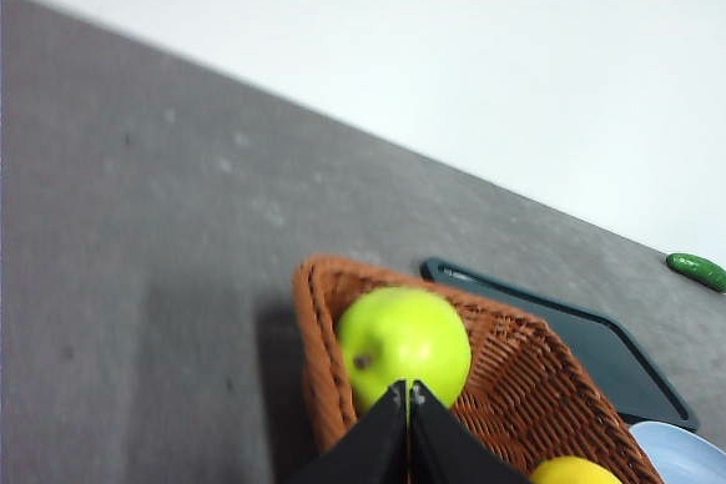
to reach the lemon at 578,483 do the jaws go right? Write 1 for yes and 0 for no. 1
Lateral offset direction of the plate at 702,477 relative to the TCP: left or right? right
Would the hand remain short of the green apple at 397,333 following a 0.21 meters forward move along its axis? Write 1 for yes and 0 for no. 0
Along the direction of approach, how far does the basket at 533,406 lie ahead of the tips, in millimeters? 199 millimeters
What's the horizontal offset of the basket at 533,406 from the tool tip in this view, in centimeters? 8.0 centimeters right
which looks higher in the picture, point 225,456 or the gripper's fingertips the gripper's fingertips
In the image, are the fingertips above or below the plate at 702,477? above
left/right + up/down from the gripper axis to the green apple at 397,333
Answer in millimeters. 5 millimeters left and 41 millimeters down
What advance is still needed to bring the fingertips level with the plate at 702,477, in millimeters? 261 millimeters
